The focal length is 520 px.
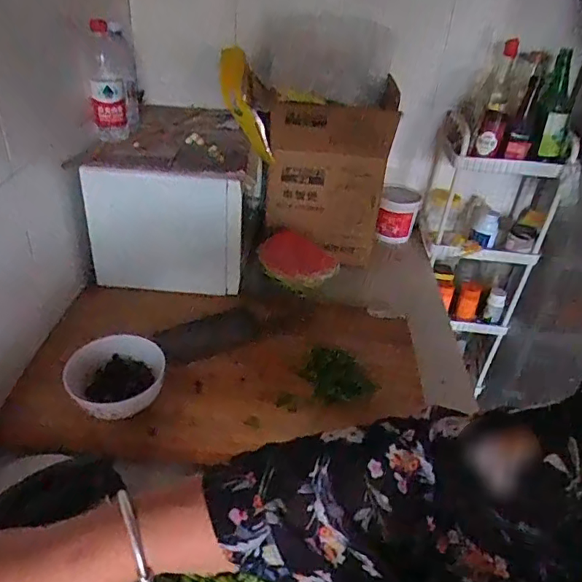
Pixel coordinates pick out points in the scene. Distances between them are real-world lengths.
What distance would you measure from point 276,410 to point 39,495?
355 mm

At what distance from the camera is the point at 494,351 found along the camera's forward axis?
1544mm

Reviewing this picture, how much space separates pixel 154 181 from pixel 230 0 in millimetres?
510

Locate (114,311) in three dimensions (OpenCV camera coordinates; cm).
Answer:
(-36.4, 4.3, 106.6)

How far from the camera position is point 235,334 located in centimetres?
99.5

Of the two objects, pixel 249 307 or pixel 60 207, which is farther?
pixel 249 307

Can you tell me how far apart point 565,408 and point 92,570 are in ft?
0.899

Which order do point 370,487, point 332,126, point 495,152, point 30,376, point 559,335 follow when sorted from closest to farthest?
point 370,487
point 30,376
point 332,126
point 495,152
point 559,335

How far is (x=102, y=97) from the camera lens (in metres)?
1.007

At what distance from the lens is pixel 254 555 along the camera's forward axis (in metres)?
0.299

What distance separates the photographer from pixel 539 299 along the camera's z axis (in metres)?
1.443

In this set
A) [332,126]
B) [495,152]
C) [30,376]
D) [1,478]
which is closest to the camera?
[1,478]

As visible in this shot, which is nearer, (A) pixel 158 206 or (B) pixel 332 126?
(A) pixel 158 206

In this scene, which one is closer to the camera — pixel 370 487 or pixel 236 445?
pixel 370 487

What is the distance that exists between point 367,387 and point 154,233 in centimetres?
50.7

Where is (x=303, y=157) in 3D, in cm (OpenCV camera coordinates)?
(2.7, -28.2, 109.8)

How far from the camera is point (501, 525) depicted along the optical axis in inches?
11.25

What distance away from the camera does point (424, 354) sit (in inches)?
61.00

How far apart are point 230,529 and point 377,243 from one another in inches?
42.91

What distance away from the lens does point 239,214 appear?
3.304ft

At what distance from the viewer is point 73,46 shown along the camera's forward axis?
3.096 feet

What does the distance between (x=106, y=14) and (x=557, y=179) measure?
3.586 ft

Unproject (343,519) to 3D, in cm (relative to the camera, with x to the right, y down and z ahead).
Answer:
(3.1, 13.4, 30.5)
